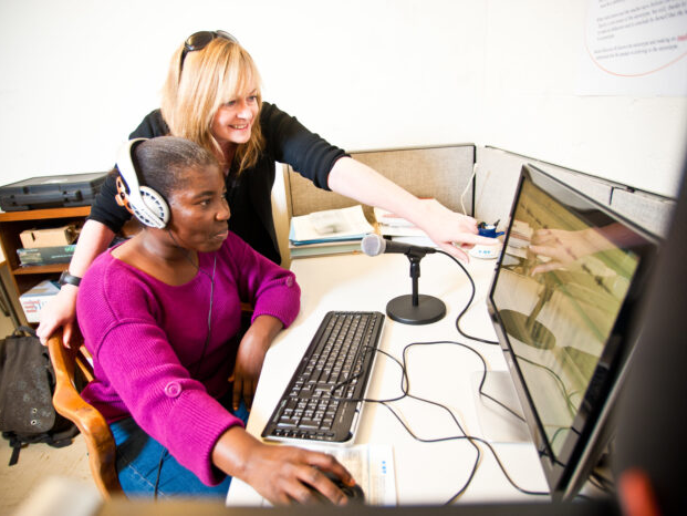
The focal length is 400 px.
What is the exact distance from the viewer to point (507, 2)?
149 cm

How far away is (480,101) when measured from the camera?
1848 mm

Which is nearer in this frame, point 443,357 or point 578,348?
point 578,348

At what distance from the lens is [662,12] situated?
0.72m

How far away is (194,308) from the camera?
0.93 meters

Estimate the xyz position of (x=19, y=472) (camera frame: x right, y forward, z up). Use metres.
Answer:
(-1.30, 1.58, -0.86)

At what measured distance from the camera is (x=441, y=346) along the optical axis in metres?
0.90

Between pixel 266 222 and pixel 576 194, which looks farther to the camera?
pixel 266 222

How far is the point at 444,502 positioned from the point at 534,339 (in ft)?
0.86

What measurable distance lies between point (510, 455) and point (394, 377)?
0.25m

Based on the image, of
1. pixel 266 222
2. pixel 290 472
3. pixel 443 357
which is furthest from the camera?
pixel 266 222

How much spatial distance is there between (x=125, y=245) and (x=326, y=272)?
64 centimetres

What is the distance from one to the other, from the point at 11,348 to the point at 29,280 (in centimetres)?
42

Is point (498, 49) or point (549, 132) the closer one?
point (549, 132)

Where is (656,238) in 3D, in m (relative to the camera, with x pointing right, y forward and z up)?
(0.25, 0.33, 0.02)

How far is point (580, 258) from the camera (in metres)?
0.49

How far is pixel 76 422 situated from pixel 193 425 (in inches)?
10.3

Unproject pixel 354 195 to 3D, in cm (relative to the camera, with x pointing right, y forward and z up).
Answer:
(3, 117, 18)

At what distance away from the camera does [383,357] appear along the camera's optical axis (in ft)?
2.87

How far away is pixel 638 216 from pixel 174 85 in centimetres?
116

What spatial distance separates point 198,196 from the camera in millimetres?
852

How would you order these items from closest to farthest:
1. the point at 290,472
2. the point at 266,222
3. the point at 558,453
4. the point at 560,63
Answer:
the point at 558,453, the point at 290,472, the point at 560,63, the point at 266,222

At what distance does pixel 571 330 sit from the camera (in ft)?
1.61
